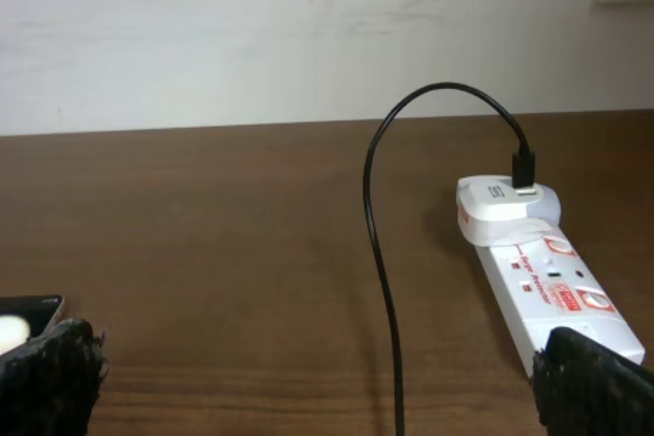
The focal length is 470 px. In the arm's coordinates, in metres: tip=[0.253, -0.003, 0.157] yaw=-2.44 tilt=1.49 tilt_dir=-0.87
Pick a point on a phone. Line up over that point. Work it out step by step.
Phone: at (0, 321)
Spot straight below the gripper: below the picture
Offset right in the picture ≈ -0.236 m
Offset up in the picture ≈ 0.165 m
Picture right, in the arm's axes = (cos(yaw), sin(yaw)) = (cos(-2.44), sin(-2.44)) = (-0.764, -0.645)
Picture up, in the arm's axes = (-sin(yaw), cos(yaw)) = (0.645, -0.764)
Move = offset right · picture right + offset up · picture up = -0.236 · (-0.764, -0.645) + 0.165 · (0.645, -0.764) = (0.287, 0.026) m
Target = tip + move = (0.253, -0.003) + (0.287, 0.026) = (0.540, 0.023) m
Distance to move = √(0.287² + 0.026²) = 0.288 m
Lined up already (within 0.02 m)? 0.288 ≥ 0.02, so no
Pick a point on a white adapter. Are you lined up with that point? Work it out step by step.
White adapter: at (548, 291)
Spot straight below the gripper: below the picture
Offset right in the picture ≈ 0.138 m
Offset up in the picture ≈ 0.161 m
Picture right, in the arm's axes = (cos(yaw), sin(yaw)) = (cos(-2.44), sin(-2.44)) = (-0.764, -0.645)
Picture up, in the arm's axes = (-sin(yaw), cos(yaw)) = (0.645, -0.764)
Move = offset right · picture right + offset up · picture up = 0.138 · (-0.764, -0.645) + 0.161 · (0.645, -0.764) = (-0.002, -0.212) m
Target = tip + move = (0.253, -0.003) + (-0.002, -0.212) = (0.251, -0.215) m
Distance to move = √((-0.002)² + (-0.212)²) = 0.212 m
Lined up (within 0.02 m)? 0.212 ≥ 0.02, so no
